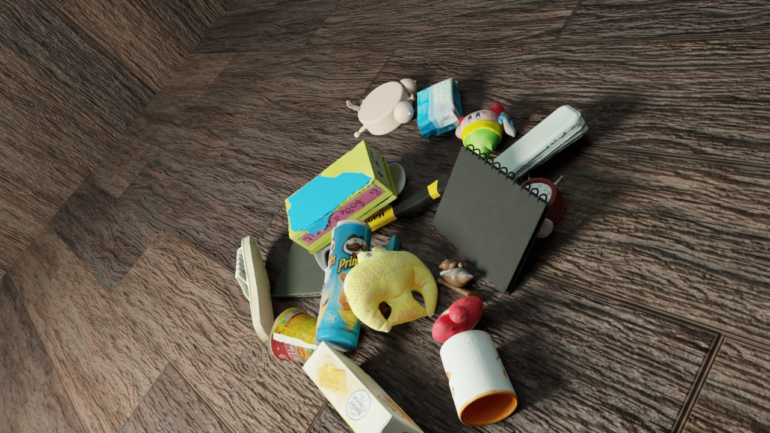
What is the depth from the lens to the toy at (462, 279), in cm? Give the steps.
Opposite edges: (438, 277), (485, 300)
Real size across the line of sight ≈ 8.7 cm
Size in the image = √((485 − 438)² + (300 − 277)²) = 52 px
Focal length ≈ 550 px
Distance = focal length × real size / size in the image = 550 × 8.7 / 52 = 92.0 cm
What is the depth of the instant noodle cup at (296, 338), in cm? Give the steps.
Opposite edges: (293, 307), (293, 361)
Real size across the line of sight ≈ 9.7 cm
Size in the image = 361 − 307 = 54 px
Distance = focal length × real size / size in the image = 550 × 9.7 / 54 = 98.8 cm
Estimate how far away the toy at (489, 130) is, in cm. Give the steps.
Opposite edges: (463, 146), (506, 113)
Real size across the line of sight ≈ 10.3 cm
Size in the image = √((506 − 463)² + (146 − 113)²) = 54 px
Distance = focal length × real size / size in the image = 550 × 10.3 / 54 = 104.9 cm
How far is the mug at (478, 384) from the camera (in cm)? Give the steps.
Opposite edges: (462, 331), (493, 423)
Real size across the line of sight ≈ 13.6 cm
Size in the image = √((493 − 462)² + (423 − 331)²) = 97 px
Distance = focal length × real size / size in the image = 550 × 13.6 / 97 = 77.1 cm
